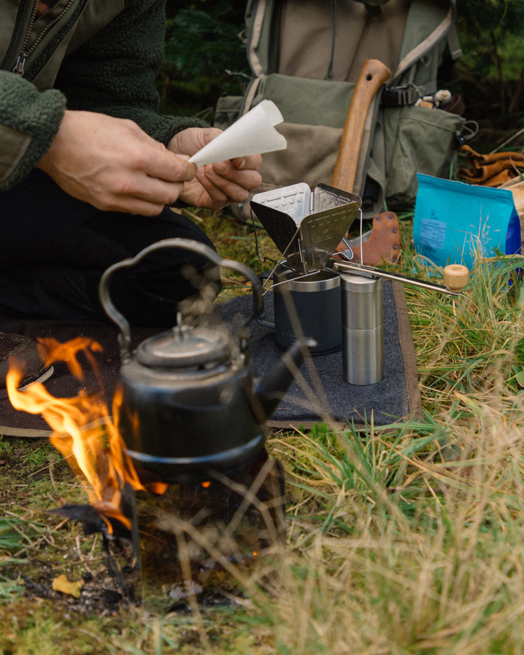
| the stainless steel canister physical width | 0.052 m. |
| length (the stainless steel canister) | 0.140 m. |
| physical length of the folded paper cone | 0.110 m. |
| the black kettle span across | 0.228 m. |
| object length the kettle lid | 0.088 m. |
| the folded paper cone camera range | 1.008 m. |
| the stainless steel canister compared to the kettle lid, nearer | The kettle lid. |
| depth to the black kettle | 0.837 m. |
